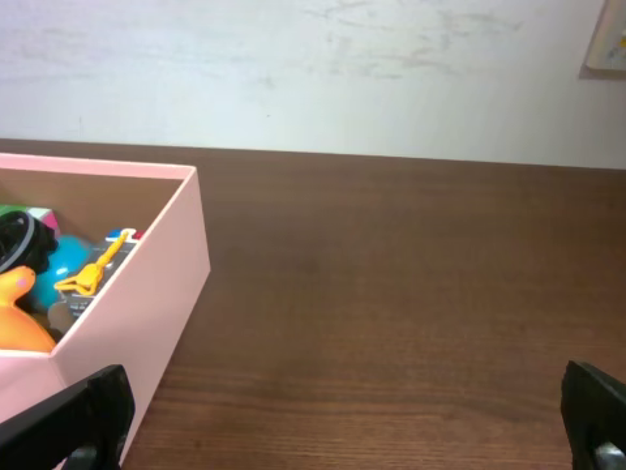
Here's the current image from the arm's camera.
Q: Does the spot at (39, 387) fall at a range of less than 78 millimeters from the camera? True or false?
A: false
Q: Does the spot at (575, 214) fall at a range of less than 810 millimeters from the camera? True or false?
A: true
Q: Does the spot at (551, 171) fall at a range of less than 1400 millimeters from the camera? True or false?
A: true
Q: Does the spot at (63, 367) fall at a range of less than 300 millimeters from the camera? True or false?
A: true
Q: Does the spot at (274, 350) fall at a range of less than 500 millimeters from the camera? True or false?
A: true
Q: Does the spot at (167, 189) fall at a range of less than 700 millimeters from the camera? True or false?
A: true
